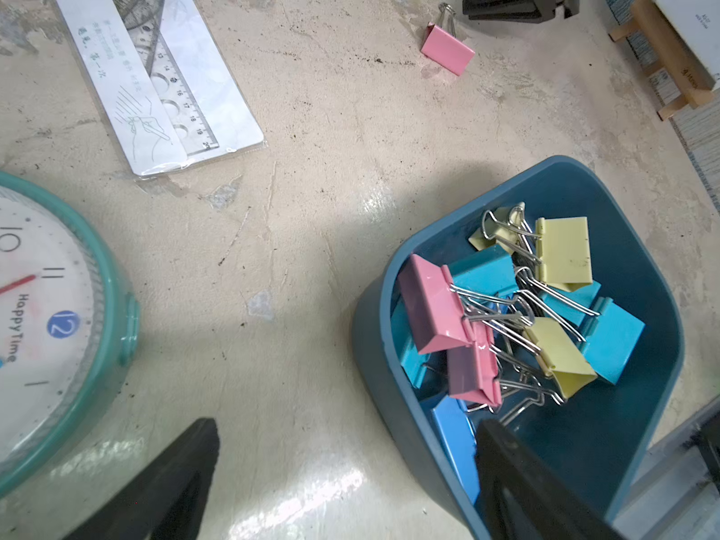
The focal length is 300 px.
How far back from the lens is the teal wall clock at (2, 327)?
10.4 cm
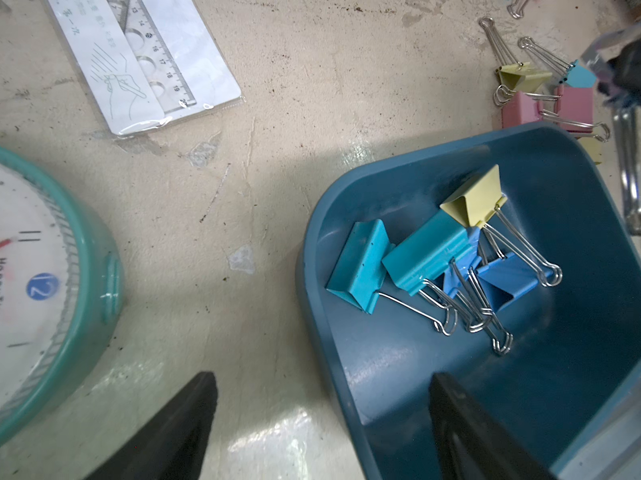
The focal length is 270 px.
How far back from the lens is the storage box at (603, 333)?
20.0 cm
